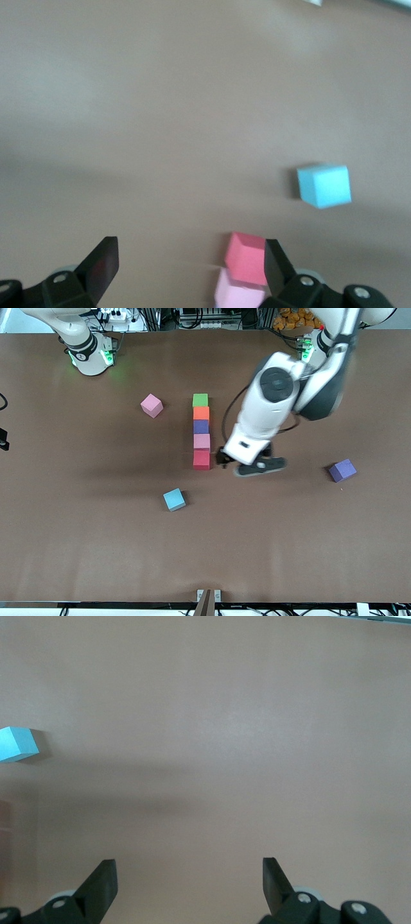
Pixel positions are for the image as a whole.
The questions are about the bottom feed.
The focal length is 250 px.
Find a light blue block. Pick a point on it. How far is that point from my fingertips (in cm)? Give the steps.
Where the fingertips would meet: at (190, 861), depth ≈ 16.4 cm
Light blue block: at (18, 743), depth ≈ 50.0 cm
Forward = object depth - fingertip depth = 50.0 - 16.4 = 33.6 cm
Right of the fingertips ≈ -37.2 cm
Down from the fingertips ≈ -11.6 cm
Distance = sqrt(forward^2 + right^2 + down^2) = sqrt(33.6^2 + (-37.2)^2 + (-11.6)^2) = 51.5 cm
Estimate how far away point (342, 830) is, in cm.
59.8
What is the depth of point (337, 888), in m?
0.61
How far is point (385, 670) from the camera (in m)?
0.56
